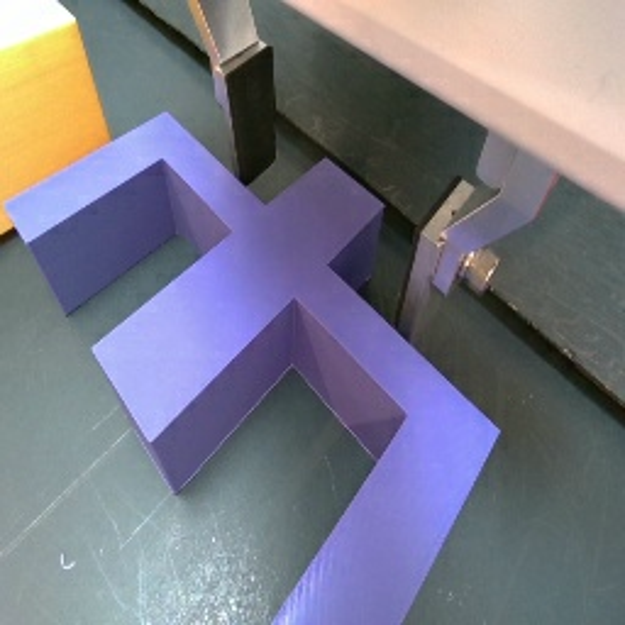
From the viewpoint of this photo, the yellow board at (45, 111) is 15.1cm away.
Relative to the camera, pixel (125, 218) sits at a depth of 14.8cm.
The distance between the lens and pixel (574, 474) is 12.9cm.
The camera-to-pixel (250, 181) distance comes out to 17.2cm.
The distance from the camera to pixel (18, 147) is 15.0cm.
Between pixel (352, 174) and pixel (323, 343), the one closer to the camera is pixel (323, 343).
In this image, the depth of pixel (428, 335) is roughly 15.2cm.
